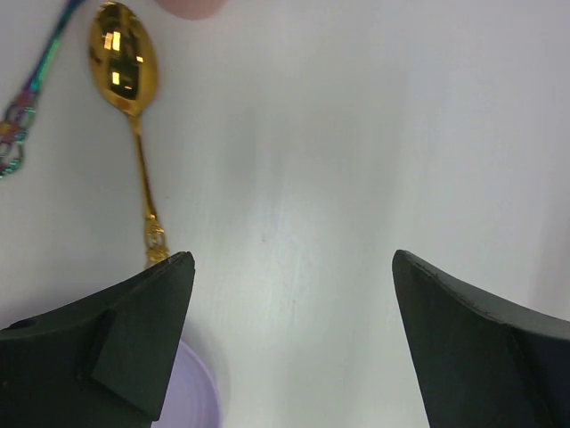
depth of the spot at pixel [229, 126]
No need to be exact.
11 inches
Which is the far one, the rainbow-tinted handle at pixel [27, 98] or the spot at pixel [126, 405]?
the rainbow-tinted handle at pixel [27, 98]
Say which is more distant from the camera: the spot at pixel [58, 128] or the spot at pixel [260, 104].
the spot at pixel [260, 104]
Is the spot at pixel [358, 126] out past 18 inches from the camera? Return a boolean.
false
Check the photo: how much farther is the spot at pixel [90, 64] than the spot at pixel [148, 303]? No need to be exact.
5 inches
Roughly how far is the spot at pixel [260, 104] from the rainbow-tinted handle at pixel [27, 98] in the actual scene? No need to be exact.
6 inches
